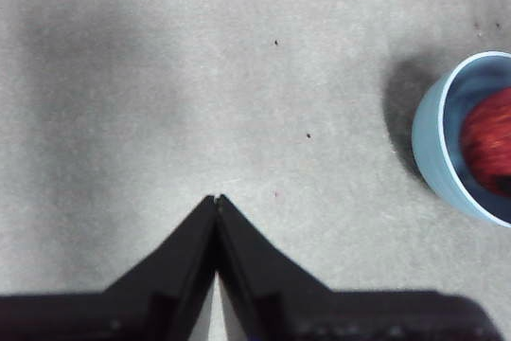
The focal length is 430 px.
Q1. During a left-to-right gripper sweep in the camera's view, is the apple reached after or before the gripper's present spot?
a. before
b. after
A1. b

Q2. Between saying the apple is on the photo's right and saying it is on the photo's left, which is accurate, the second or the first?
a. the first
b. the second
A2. a

